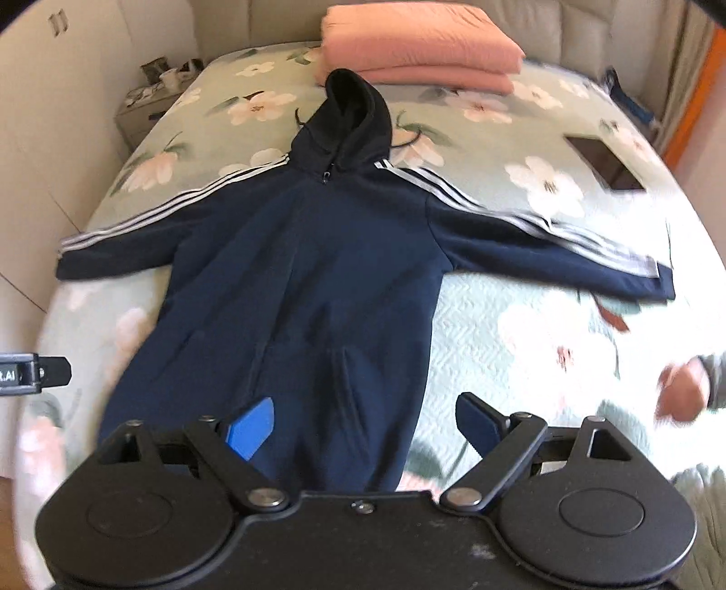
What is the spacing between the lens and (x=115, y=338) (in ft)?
1.450

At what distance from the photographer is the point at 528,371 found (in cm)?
43.3

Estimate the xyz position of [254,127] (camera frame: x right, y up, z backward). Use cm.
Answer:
(-28.4, 46.7, -70.1)

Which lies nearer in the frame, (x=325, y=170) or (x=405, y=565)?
(x=405, y=565)

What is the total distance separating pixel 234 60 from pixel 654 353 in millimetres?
1582

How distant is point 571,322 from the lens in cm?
47.5

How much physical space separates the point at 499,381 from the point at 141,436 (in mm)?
428

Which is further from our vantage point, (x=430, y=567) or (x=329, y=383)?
(x=329, y=383)

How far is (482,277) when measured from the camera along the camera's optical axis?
1.658 ft

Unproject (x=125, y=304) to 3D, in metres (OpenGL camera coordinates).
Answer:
(-0.423, 0.021, -0.469)

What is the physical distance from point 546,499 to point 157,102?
5.534 ft

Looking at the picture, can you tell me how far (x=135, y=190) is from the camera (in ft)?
2.009

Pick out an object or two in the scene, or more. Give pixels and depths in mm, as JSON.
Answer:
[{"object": "dark phone-like slab", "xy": [604, 164], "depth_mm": 694}, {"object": "hood", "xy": [354, 114], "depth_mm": 621}, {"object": "navy zip hoodie", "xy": [300, 282], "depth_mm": 489}, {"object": "folded pink blanket", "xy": [418, 46], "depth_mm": 650}]

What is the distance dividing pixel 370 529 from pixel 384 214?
53.4 cm

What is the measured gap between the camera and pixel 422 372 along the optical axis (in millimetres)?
423

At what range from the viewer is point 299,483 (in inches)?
14.01

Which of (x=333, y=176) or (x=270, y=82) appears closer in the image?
(x=333, y=176)

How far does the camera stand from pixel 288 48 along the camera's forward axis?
3.135 feet
